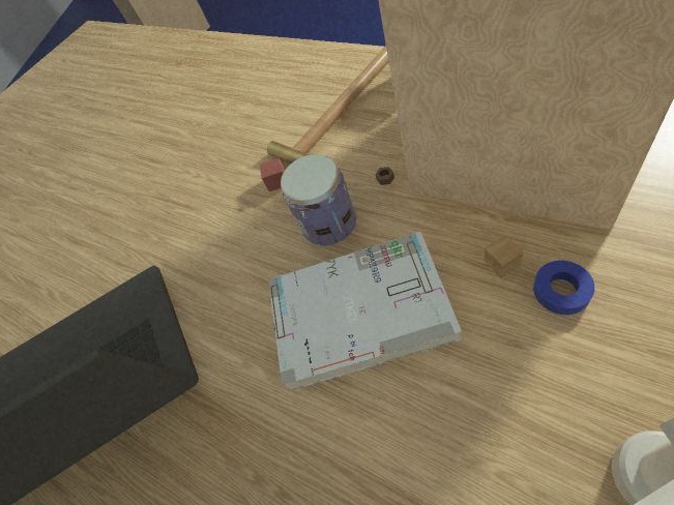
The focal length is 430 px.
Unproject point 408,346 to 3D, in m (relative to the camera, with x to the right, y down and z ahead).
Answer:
(0.085, 0.110, 0.517)

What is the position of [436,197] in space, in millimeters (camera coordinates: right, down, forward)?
(152, -85, 656)

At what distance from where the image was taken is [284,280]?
2.001 feet

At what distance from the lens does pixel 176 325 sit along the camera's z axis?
2.082 ft

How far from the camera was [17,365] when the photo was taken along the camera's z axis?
0.666 meters

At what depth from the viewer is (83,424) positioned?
491mm

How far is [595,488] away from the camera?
16.76 inches

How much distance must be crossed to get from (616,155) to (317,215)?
357 millimetres

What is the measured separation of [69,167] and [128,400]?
2.125 ft

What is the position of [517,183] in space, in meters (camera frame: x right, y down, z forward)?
(0.235, -0.090, 0.560)

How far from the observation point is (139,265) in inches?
28.79

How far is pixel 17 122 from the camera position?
109.6 centimetres

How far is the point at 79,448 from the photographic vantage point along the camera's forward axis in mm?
540

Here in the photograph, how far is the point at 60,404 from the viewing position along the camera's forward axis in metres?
0.424
